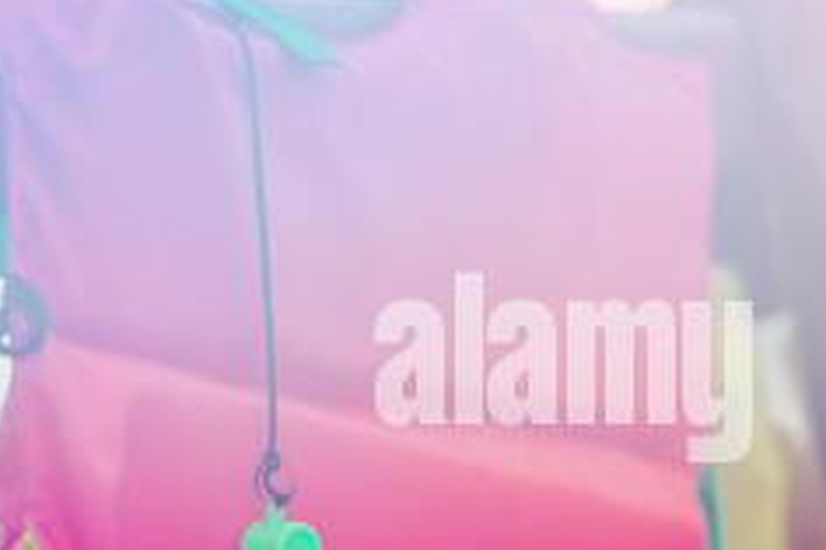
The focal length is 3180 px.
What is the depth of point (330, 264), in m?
1.257
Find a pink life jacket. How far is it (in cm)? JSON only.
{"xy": [425, 530], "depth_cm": 128.3}
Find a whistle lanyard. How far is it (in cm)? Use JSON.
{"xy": [271, 537], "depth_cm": 120.1}
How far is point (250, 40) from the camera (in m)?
1.232
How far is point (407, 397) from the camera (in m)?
1.292
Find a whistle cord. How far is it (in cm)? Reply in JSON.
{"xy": [264, 282], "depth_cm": 122.8}
